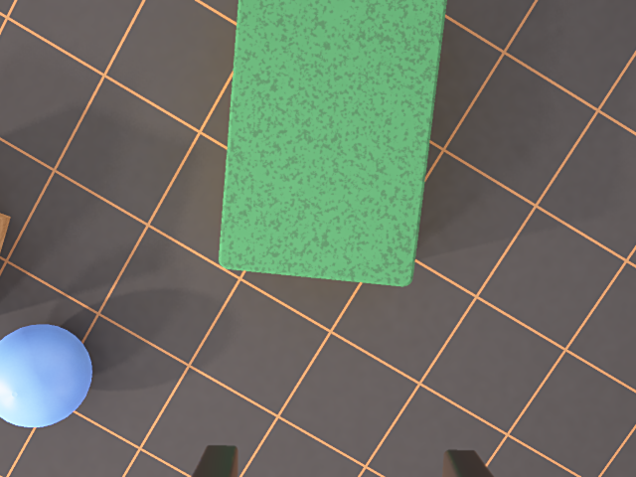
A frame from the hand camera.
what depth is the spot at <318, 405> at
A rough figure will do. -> 27 cm
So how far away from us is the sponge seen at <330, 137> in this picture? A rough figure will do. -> 21 cm
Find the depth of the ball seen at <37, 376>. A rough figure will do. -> 23 cm
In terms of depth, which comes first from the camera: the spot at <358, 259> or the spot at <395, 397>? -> The spot at <358, 259>
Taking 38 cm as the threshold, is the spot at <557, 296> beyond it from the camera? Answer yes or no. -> No
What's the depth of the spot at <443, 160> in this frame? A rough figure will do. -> 26 cm
